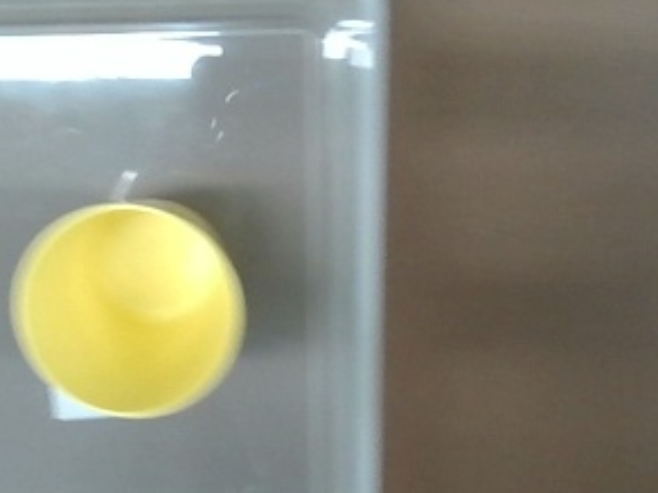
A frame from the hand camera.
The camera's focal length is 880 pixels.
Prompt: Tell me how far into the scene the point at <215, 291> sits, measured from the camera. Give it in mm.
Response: about 377 mm

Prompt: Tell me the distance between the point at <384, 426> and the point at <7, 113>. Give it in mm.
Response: about 215 mm

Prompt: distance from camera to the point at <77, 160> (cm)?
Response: about 36.9 cm

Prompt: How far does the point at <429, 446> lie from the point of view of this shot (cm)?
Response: about 40.4 cm

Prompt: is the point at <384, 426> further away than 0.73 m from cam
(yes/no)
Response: no

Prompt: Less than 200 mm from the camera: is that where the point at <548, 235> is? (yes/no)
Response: no

